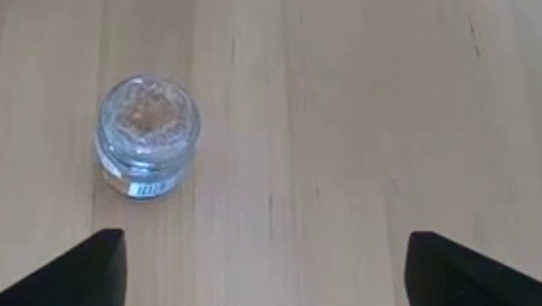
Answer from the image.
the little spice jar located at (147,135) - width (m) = 0.038
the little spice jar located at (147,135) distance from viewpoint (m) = 0.237
